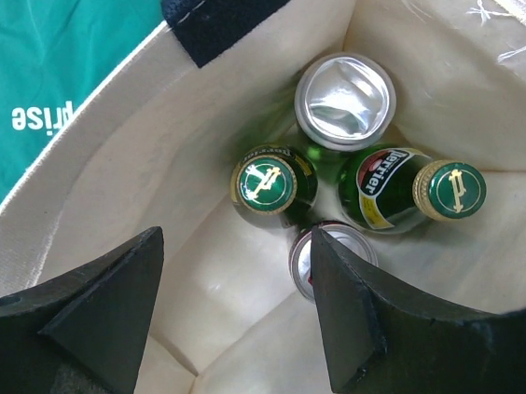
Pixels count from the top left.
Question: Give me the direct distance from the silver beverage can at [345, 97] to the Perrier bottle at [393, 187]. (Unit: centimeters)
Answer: 5.8 cm

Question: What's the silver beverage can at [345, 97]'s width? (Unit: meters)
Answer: My estimate is 0.054 m.

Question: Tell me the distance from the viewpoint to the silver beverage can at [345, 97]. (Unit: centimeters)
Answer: 20.0 cm, roughly.

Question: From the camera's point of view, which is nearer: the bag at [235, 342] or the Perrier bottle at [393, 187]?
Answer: Going with the Perrier bottle.

